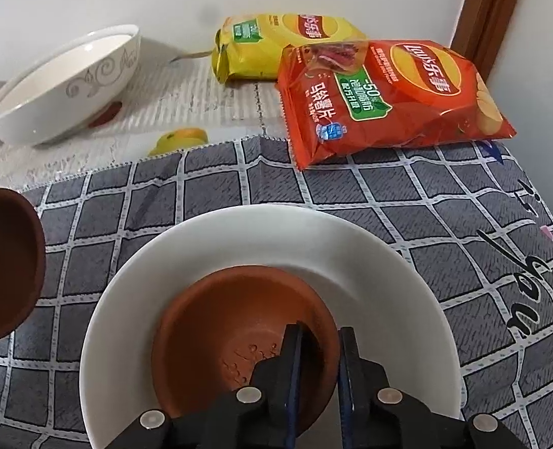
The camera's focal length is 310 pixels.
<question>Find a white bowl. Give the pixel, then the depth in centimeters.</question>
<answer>(262, 225), 12 centimeters</answer>
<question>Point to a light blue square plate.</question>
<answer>I don't see a light blue square plate.</answer>
